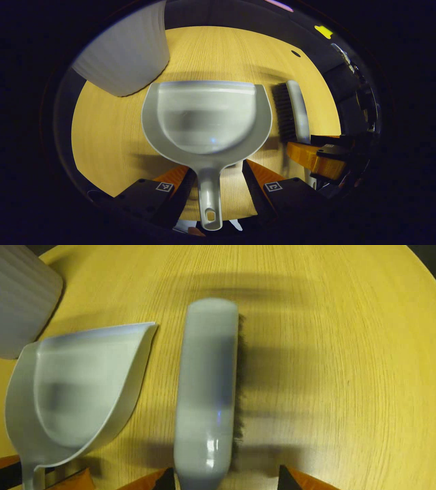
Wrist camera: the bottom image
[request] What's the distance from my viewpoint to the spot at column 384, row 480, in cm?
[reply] It's about 12.2 centimeters away.
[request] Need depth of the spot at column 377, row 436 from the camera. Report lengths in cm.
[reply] 13.9 centimeters, roughly.
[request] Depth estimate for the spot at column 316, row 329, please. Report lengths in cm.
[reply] Approximately 17.7 centimeters.
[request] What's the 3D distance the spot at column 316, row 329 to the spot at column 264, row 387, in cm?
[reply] My estimate is 8.1 centimeters.
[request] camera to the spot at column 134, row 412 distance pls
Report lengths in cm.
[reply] Roughly 17.6 centimeters from the viewpoint.
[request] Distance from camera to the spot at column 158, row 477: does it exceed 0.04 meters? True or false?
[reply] True
